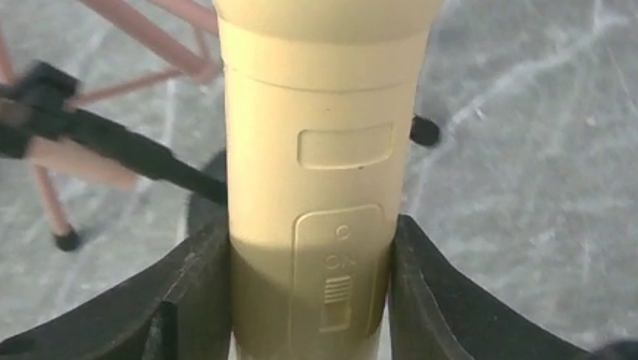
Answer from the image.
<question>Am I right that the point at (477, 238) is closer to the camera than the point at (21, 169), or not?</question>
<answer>Yes.</answer>
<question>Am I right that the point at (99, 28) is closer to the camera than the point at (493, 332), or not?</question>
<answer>No.</answer>
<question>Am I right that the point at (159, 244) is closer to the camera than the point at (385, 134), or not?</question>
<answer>No.</answer>
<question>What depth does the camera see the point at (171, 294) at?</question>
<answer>9.3 centimeters.</answer>
